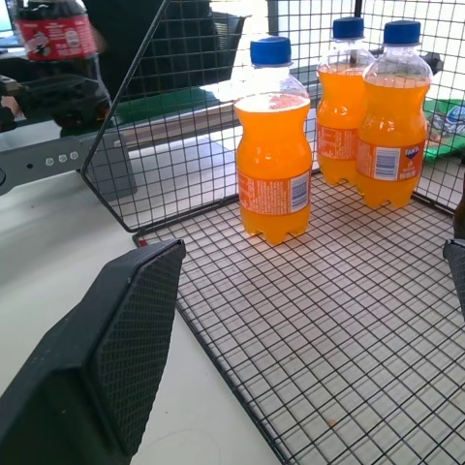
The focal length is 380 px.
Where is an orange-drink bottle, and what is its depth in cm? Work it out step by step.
Location: (393, 128)
Edge pixels: (386, 200), (402, 20)
Size in pixels = sqrt((402 - 386)**2 + (200 - 20)**2) = 181 px
Physical size ~ 15.2 cm
Depth = focal length * physical size / size in pixels = 380 * 15.2 / 181 = 31.9 cm
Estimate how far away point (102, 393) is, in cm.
5.9
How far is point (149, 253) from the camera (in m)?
0.085
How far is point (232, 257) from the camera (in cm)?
32.9
